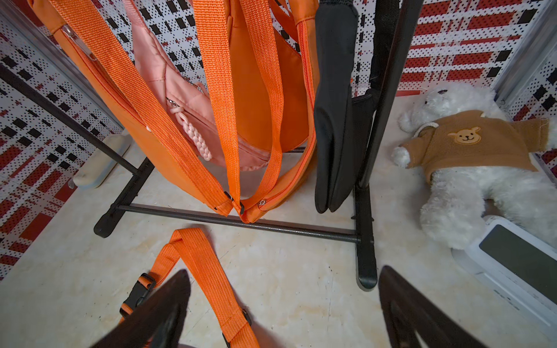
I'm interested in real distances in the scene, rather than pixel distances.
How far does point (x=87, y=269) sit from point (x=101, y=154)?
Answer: The distance is about 31.9 cm.
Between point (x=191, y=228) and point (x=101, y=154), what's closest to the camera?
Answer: It's point (x=191, y=228).
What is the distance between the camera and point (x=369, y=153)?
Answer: Point (x=369, y=153) sits about 27.9 cm away.
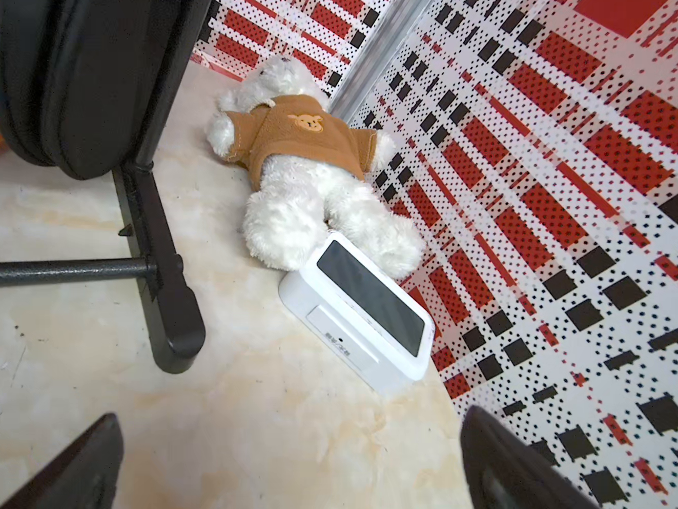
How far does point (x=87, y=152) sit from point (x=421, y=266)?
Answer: The distance is about 39.7 cm.
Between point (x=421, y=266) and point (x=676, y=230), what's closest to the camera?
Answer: It's point (x=676, y=230).
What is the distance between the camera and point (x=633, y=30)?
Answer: Point (x=633, y=30) sits about 34.6 cm away.
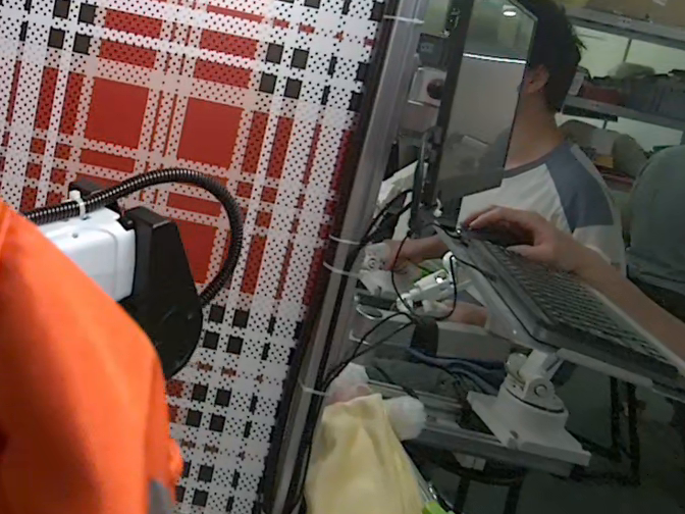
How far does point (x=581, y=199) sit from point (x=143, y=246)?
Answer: The distance is about 128.8 cm.
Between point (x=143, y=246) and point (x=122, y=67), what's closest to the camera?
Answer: It's point (x=143, y=246).
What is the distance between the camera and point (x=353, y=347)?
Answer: Point (x=353, y=347) sits about 91.4 cm away.
